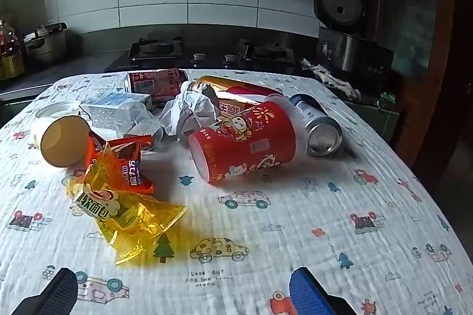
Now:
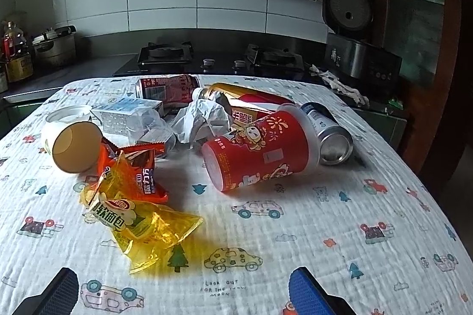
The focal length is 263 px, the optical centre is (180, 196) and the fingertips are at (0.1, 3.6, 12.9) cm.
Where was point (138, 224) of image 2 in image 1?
[123, 215]
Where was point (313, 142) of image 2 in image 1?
[301, 132]
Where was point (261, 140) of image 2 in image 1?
[247, 130]
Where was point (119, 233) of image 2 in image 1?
[104, 223]
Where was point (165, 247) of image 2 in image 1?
[150, 238]
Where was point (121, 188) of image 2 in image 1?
[107, 180]
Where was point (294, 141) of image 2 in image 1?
[281, 131]
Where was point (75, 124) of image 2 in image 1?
[63, 119]
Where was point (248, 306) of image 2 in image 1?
[234, 296]
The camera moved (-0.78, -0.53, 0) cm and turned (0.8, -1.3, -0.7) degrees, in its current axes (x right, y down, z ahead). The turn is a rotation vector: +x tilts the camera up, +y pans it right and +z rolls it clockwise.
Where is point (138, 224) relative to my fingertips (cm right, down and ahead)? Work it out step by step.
Match in image 1: (123, 215)
Lens distortion: small
Without the rotation = (123, 215) rotated by (-0.8, 1.3, 0.7) degrees = (129, 218)
Parallax in x = 129 - 138 = -9 px, too small to triangulate
Depth ≈ 20.5 cm
Right of the camera = (x - centre x) · depth / focal length = (138 - 180) · 20.5 / 263 = -3.3 cm
Down from the camera = (y - centre y) · depth / focal length = (224 - 196) · 20.5 / 263 = 2.2 cm
Offset = (right, down, depth) - fingertips = (-3.3, 2.2, 20.5) - (0.1, 3.6, 12.9) = (-3.4, -1.4, 7.6) cm
Between the fingers? no
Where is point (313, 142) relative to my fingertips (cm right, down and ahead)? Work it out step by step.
Match in image 1: (301, 132)
Lens distortion: too large to triangulate
Depth ≈ 25.8 cm
Right of the camera ≈ 14.6 cm
Down from the camera ≈ -5.9 cm
Offset = (right, down, depth) - fingertips = (14.6, -5.9, 25.8) - (0.1, 3.6, 12.9) = (14.5, -9.5, 12.9) cm
Between the fingers? no
